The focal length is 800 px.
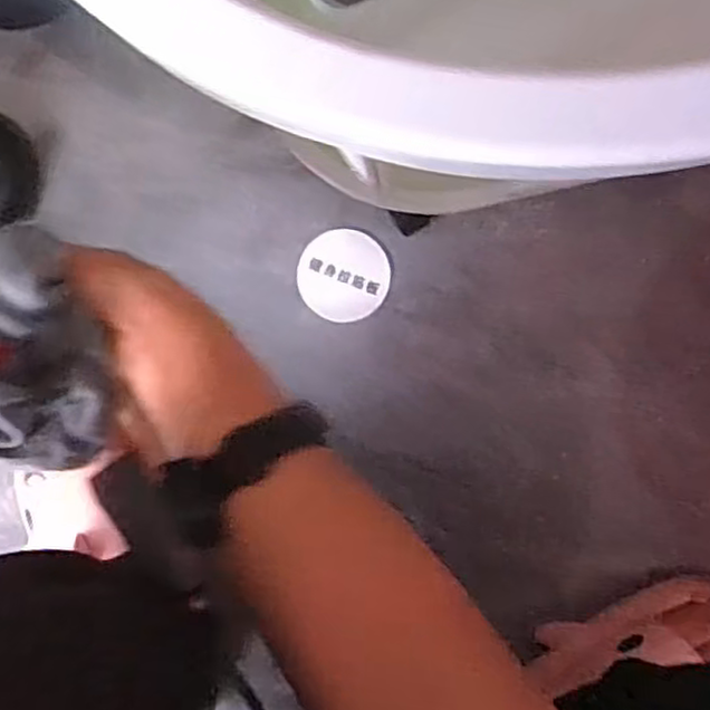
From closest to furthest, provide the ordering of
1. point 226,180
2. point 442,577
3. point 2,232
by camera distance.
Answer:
point 442,577 < point 2,232 < point 226,180

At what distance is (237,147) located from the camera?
1.799 feet

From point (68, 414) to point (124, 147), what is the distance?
0.239 meters

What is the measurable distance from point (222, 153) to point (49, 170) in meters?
0.146

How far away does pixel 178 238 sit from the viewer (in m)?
0.568

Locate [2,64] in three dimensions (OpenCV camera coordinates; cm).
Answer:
(-25.9, -21.4, 57.5)

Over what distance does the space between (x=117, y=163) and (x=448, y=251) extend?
0.817 feet

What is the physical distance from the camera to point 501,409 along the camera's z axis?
58.2 centimetres

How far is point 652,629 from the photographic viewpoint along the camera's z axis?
1.891 feet

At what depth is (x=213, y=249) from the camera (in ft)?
1.861

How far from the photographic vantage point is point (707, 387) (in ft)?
1.908

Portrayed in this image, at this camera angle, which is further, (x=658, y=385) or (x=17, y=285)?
(x=658, y=385)

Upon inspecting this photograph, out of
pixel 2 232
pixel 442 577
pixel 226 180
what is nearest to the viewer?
pixel 442 577

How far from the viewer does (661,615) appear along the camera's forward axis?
1.893ft

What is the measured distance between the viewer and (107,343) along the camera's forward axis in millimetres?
431

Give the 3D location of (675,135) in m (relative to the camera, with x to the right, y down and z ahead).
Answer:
(0.046, -0.032, 0.116)

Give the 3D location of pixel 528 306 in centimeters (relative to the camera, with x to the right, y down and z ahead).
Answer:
(12.3, -3.5, 57.3)

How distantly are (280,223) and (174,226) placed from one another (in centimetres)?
7.6

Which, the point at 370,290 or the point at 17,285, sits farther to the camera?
the point at 370,290

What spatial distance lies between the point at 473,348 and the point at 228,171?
0.215m

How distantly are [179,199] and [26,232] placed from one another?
0.176m

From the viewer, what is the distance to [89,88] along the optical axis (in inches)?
22.53
